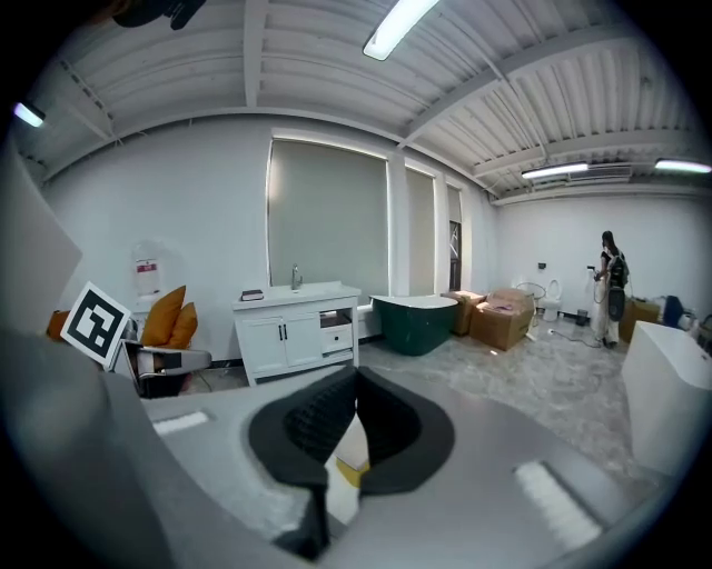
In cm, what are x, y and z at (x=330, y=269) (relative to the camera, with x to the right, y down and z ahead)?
(-28.9, -20.1, 185.3)

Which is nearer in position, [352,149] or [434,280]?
[352,149]

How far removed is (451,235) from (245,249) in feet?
10.310

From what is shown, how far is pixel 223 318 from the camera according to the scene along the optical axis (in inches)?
53.71

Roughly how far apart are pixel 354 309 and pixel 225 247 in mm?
1321

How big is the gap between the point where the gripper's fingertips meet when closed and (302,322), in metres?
1.189

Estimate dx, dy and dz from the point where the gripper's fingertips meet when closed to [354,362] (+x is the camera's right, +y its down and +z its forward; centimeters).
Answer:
(-1.6, 62.8, 134.1)

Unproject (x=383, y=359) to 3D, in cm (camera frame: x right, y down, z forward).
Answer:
(27.0, 73.9, 164.2)

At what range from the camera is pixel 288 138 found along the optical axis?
4.693 ft

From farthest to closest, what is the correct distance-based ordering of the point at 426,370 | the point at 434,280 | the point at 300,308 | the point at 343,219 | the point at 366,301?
the point at 434,280 → the point at 366,301 → the point at 343,219 → the point at 426,370 → the point at 300,308

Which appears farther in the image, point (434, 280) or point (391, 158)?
point (434, 280)

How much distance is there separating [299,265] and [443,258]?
212.8cm

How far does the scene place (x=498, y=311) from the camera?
1607 mm

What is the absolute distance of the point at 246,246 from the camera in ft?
4.562

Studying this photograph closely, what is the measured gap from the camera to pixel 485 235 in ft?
9.479

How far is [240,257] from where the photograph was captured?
4.531 feet

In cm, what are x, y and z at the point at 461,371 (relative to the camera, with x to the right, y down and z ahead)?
(95.3, 77.1, 130.7)

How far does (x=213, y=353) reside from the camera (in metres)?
1.341

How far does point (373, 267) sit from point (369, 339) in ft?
2.933

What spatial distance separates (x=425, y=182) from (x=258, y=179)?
2.345 metres

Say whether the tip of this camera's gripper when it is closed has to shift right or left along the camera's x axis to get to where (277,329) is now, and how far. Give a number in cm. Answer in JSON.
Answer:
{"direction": "left", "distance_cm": 56.6}

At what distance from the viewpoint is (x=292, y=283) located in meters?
1.526

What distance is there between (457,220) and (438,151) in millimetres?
1301

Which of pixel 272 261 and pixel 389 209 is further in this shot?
pixel 389 209

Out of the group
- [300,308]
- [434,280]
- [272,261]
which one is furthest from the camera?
[434,280]

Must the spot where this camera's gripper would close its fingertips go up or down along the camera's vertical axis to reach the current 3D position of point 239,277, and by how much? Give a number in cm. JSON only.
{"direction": "up", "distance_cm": 15.0}

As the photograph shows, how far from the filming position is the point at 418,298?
2159mm
